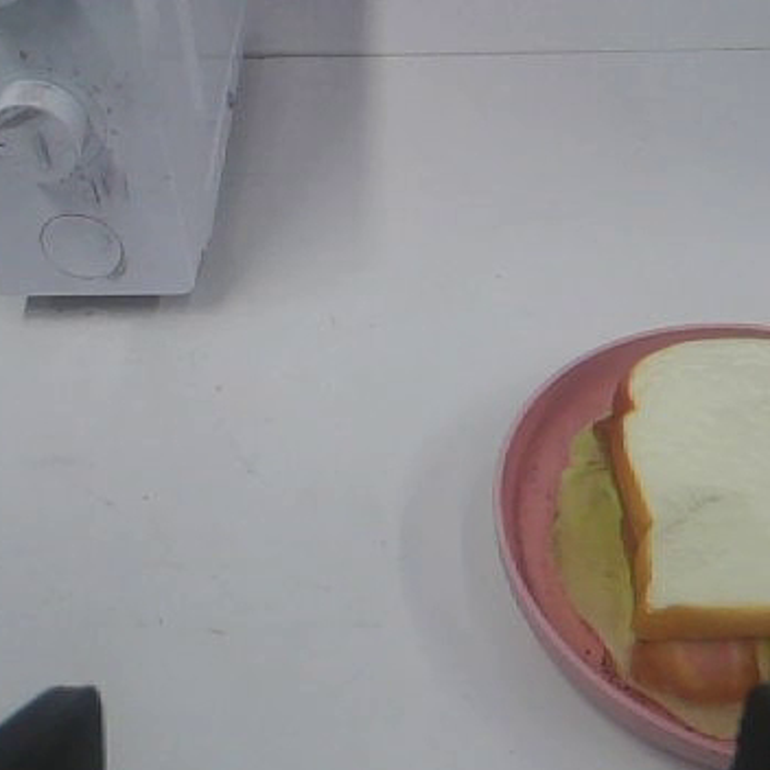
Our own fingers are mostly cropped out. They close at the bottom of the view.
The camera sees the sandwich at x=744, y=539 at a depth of 38.1cm.
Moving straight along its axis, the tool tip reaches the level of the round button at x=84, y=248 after 40.4cm.
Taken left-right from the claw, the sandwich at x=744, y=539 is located 11.7cm to the right.
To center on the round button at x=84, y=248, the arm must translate left.
